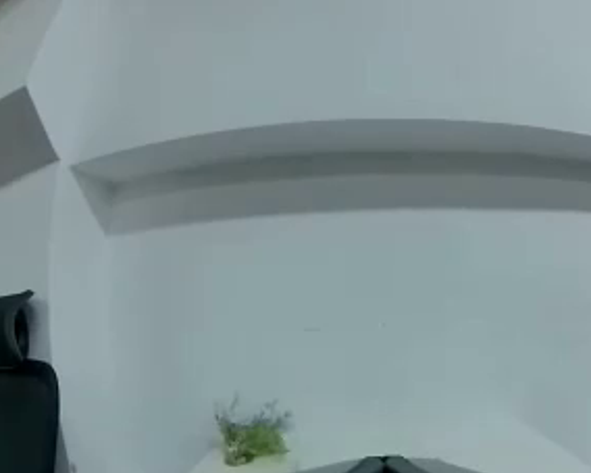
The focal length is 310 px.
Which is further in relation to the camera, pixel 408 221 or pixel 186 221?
pixel 186 221

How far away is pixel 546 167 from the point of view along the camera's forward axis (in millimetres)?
715

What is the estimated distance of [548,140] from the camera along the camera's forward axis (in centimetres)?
62.1

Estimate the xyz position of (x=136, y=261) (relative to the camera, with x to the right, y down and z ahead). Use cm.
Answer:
(-43.9, 5.7, 86.4)

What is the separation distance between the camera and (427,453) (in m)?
0.536

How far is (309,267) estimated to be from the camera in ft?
2.519

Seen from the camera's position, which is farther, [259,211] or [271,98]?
[259,211]

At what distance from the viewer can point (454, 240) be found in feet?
2.350

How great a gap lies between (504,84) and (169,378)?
1.097 meters

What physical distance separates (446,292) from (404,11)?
0.717 meters

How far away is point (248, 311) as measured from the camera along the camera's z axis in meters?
0.771

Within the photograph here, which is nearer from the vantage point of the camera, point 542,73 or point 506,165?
point 542,73

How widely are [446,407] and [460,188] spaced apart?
56.7 centimetres

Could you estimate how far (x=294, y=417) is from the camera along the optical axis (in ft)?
2.259

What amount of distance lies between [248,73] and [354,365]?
72.5 cm

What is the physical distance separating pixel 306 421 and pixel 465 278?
53.3cm

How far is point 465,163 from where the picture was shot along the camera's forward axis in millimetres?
758

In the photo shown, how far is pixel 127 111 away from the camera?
777 millimetres

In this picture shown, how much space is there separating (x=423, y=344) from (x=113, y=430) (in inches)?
34.13

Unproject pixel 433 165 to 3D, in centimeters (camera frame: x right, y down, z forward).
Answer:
(35.1, -19.7, 77.2)

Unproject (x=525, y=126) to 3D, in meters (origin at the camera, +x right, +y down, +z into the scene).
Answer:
(0.500, -0.278, 0.589)
